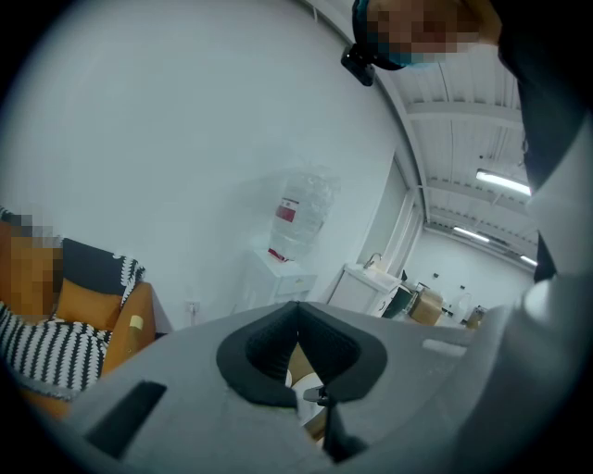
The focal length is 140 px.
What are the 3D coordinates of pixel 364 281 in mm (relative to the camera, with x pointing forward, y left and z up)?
(1271, -668, -466)

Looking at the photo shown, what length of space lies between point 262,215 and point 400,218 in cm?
320.5

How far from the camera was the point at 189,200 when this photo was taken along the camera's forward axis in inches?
21.56

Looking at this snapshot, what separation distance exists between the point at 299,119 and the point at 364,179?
0.832 metres

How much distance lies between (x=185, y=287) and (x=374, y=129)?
203.0 cm

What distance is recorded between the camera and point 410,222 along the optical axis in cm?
323.5

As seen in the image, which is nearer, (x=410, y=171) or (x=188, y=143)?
(x=188, y=143)

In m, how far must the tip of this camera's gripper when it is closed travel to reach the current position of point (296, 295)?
0.667

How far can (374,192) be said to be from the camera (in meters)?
1.405

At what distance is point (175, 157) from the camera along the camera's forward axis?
45.4cm

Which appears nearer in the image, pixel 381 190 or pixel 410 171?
pixel 381 190

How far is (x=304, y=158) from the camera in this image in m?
0.805

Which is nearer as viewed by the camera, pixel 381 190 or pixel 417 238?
pixel 381 190

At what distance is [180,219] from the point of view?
1.798ft

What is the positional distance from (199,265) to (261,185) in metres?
0.549

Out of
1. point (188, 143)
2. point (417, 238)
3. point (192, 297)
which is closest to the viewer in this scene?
point (188, 143)

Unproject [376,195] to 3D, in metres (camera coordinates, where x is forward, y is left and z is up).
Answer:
(1.451, -0.912, 0.452)

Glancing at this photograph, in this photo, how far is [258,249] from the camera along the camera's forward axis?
80.6 centimetres

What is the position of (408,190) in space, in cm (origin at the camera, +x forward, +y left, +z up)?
(265.6, -256.0, 103.7)

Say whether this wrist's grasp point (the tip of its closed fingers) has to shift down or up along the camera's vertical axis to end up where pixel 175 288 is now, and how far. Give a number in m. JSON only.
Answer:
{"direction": "down", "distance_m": 0.246}

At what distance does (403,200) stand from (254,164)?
129.66 inches

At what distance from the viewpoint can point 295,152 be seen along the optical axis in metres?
0.758

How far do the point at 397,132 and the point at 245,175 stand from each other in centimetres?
216.7

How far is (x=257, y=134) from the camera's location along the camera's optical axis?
24.15 inches

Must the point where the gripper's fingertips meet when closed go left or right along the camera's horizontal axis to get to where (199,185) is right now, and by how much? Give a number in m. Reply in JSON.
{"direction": "left", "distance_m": 0.460}

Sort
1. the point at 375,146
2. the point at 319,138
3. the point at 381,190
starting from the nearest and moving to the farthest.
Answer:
the point at 319,138, the point at 375,146, the point at 381,190

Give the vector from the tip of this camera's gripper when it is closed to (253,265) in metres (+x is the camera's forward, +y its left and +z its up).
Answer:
(0.627, 0.247, -0.112)
